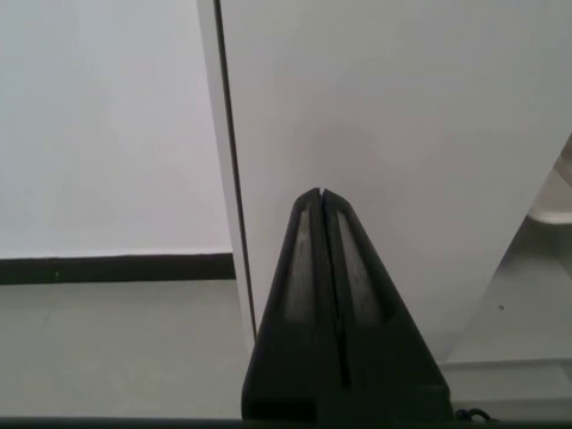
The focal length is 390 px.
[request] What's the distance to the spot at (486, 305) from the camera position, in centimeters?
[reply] Roughly 54.4 cm
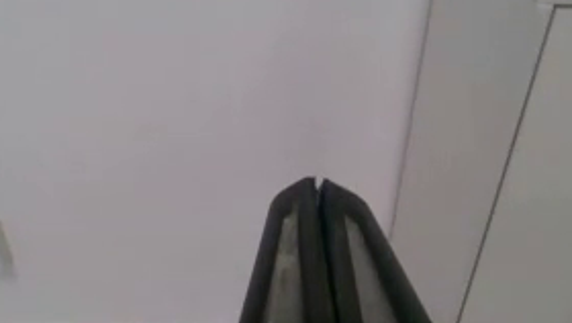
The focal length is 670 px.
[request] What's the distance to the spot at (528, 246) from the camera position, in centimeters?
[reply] Roughly 54.1 cm
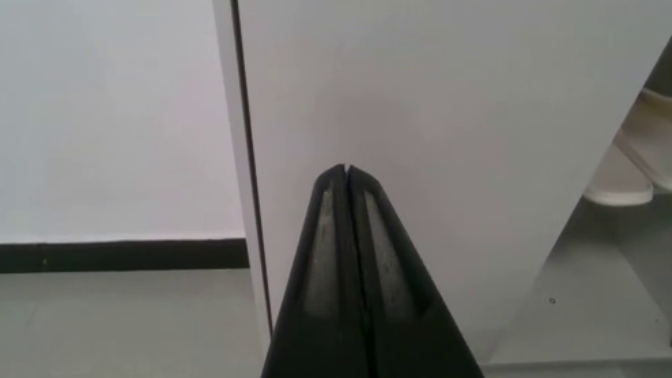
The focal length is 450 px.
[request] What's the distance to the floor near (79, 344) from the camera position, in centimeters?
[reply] Roughly 62.4 cm
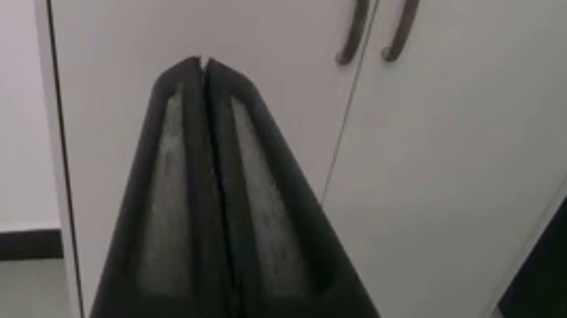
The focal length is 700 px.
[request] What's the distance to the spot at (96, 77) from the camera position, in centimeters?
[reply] Roughly 49.5 cm
